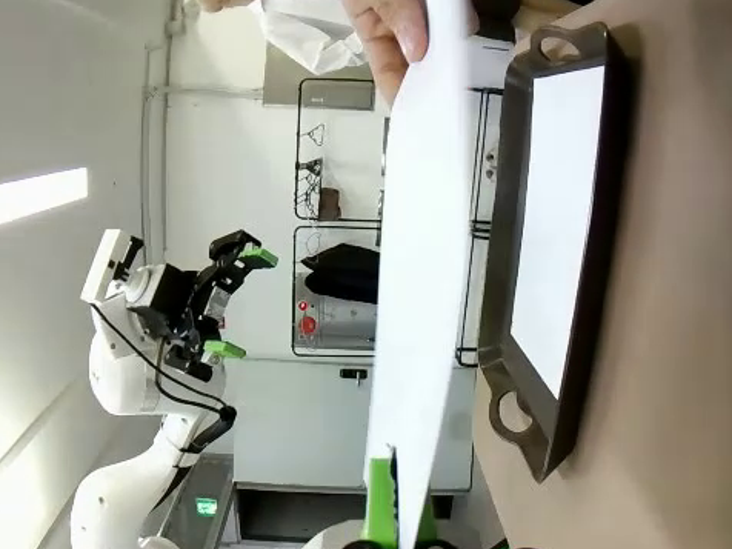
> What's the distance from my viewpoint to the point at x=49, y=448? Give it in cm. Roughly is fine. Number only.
263
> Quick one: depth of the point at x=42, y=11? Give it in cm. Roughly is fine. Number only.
229
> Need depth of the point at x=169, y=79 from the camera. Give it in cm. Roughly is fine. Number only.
416
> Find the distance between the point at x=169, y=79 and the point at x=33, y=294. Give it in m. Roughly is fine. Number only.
2.33
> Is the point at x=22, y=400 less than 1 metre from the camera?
nope
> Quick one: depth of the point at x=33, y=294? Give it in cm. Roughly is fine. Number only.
254
